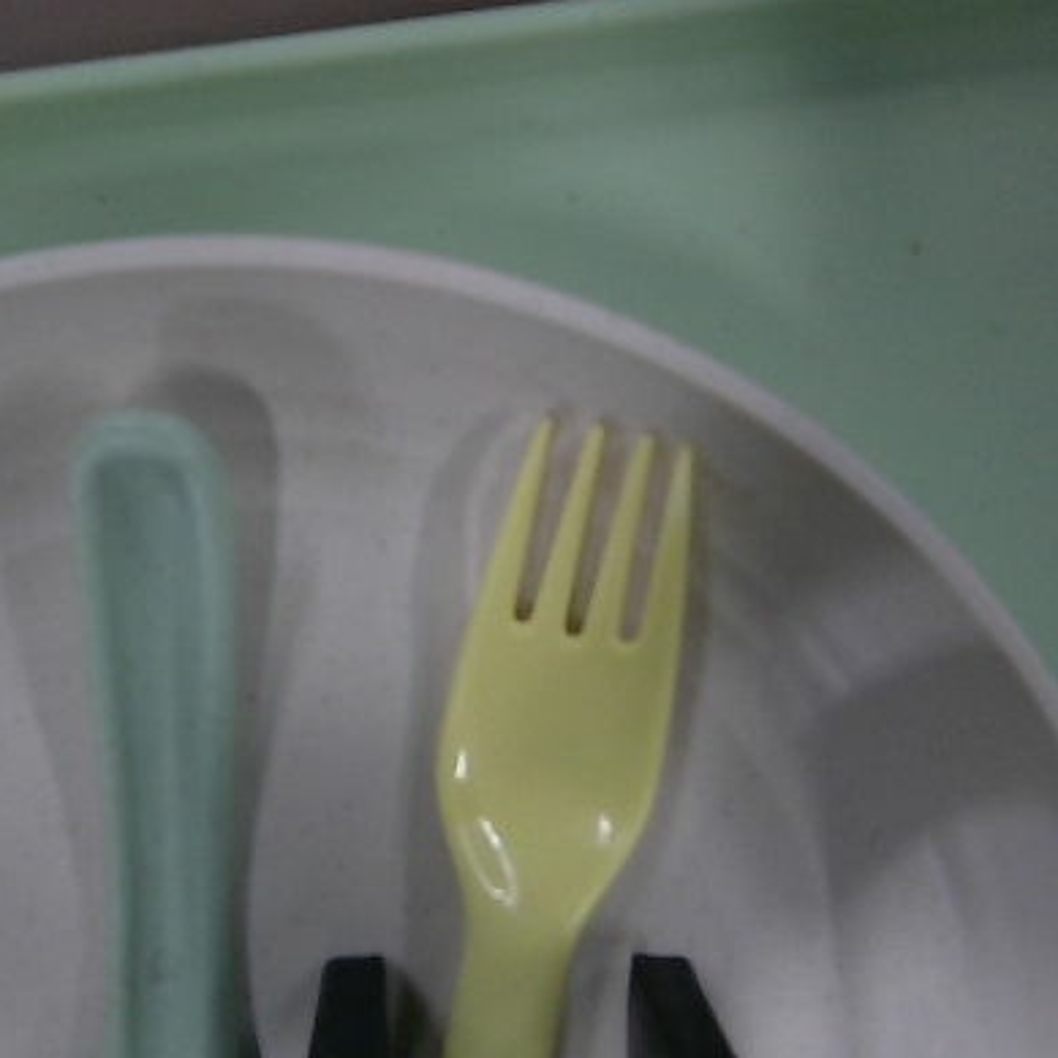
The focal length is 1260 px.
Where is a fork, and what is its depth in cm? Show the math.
Position in the image: (561, 692)
Edges: (444, 820), (626, 854)
Size in the image = √((626 - 444)² + (854 - 820)²) = 185 px
Actual size ≈ 2.1 cm
Distance from the camera = focal length × actual size / size in the image = 1260 × 2.1 / 185 = 14.3 cm
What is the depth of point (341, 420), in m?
0.138
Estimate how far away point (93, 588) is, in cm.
14.0
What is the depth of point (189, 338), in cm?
12.9
